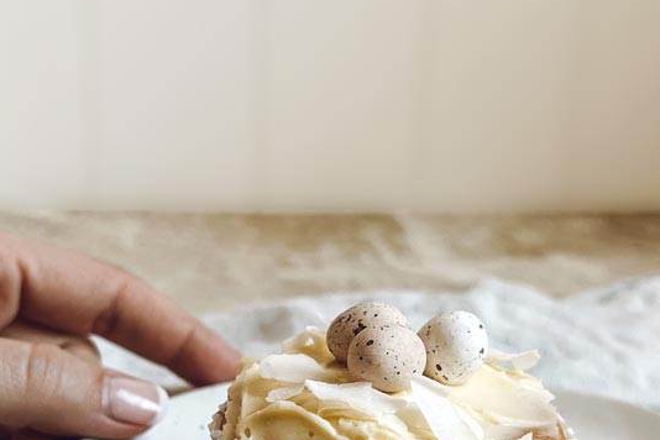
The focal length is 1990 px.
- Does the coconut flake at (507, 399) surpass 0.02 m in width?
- No
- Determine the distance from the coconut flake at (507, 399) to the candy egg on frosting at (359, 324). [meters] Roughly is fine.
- Around 0.04 m
